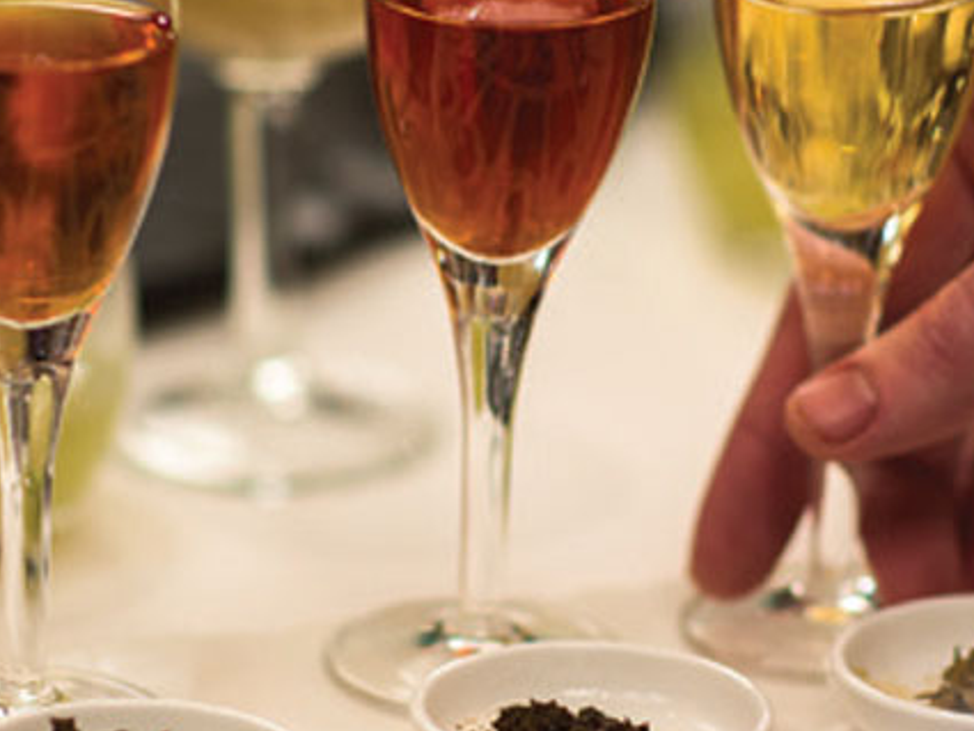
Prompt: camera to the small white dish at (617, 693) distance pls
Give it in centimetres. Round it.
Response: Approximately 70cm

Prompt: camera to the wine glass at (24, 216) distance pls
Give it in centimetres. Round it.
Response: Approximately 65cm

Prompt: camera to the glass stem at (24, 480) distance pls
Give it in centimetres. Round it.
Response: Approximately 69cm

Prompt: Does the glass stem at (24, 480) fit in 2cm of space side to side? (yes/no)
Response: Yes

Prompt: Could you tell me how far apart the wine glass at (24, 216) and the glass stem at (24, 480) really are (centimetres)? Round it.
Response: Approximately 6cm

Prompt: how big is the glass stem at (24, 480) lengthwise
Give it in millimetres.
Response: Approximately 68mm

